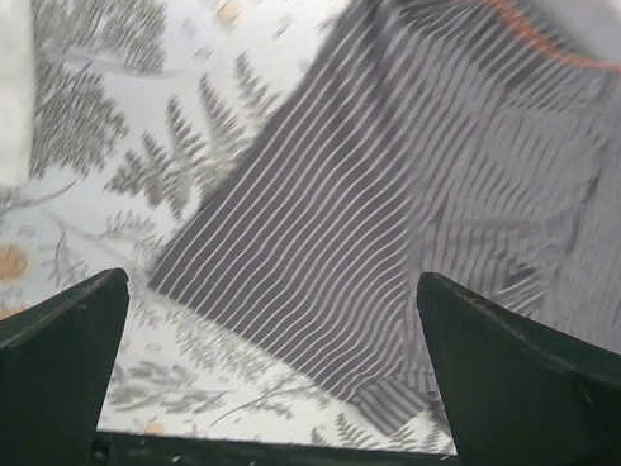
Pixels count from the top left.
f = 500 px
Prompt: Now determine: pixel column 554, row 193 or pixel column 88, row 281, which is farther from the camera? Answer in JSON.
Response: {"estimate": "pixel column 554, row 193"}

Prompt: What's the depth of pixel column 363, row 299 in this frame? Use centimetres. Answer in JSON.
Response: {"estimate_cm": 29.5}

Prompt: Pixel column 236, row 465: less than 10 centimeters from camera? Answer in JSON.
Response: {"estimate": false}

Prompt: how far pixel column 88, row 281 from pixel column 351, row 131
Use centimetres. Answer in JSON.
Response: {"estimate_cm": 16.1}

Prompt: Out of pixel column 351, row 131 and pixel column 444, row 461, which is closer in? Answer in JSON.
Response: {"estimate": "pixel column 351, row 131"}

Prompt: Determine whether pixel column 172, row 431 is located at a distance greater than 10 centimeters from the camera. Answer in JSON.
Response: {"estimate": true}

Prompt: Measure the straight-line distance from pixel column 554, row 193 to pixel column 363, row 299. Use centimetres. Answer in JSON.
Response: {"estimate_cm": 12.8}

